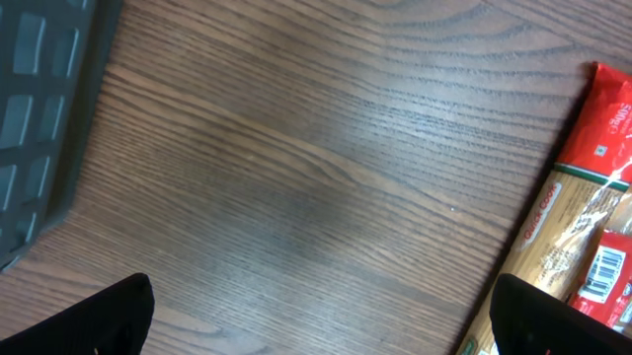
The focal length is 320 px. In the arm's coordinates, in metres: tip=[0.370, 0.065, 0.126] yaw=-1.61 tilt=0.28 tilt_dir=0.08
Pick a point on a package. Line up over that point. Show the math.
Package: pixel (587, 183)
Going straight down, the gripper lands at: (322, 193)
Offset right in the image ≈ 0.164 m
Offset up in the image ≈ 0.013 m
Image right, in the arm's axes = (cos(yaw), sin(yaw)) = (cos(-1.61), sin(-1.61)) = (-0.039, -0.999)
Image up, in the arm's axes = (-sin(yaw), cos(yaw)) = (0.999, -0.039)
Move = offset right × image right + offset up × image up = 0.164 × (-0.039, -0.999) + 0.013 × (0.999, -0.039) = (0.007, -0.164) m
Target = tip + move = (0.370, 0.065) + (0.007, -0.164) = (0.377, -0.099) m
Distance to move = √(0.007² + (-0.164)²) = 0.164 m
Lined up before moving (within 0.02 m)? 0.164 ≥ 0.02, so no
